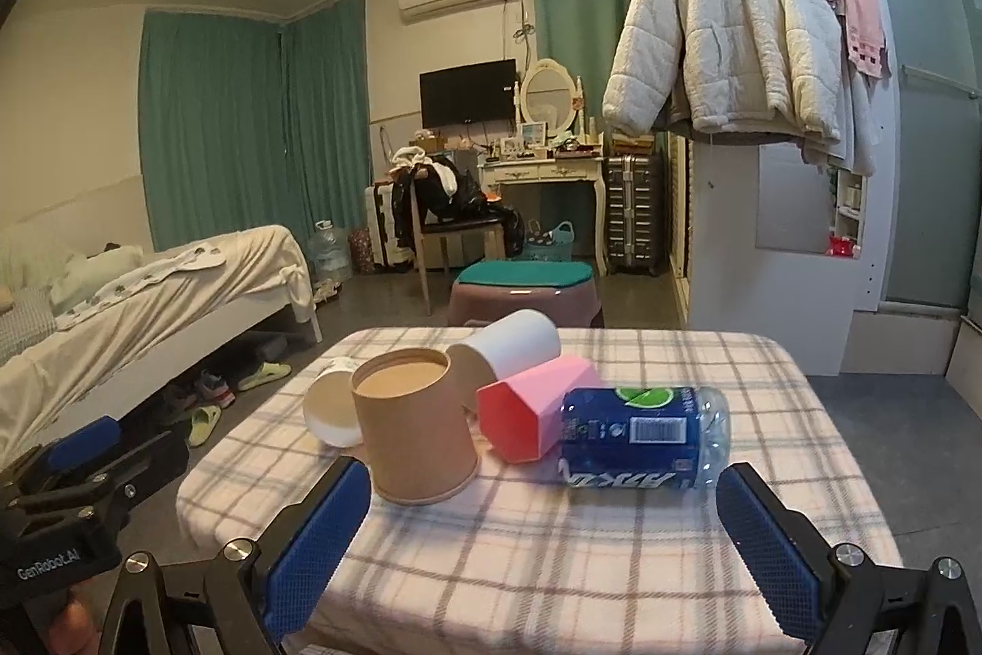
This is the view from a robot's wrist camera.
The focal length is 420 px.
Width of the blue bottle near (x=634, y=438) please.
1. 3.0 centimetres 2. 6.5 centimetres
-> 2.
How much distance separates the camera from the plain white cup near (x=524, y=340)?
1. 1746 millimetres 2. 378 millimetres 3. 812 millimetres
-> 2.
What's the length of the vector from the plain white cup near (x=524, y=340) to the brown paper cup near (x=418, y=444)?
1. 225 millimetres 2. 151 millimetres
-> 2.
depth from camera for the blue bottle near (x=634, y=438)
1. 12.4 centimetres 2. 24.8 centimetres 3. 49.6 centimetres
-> 2.
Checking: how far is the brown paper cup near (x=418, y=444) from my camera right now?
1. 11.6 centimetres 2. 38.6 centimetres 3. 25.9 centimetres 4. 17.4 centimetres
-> 3.
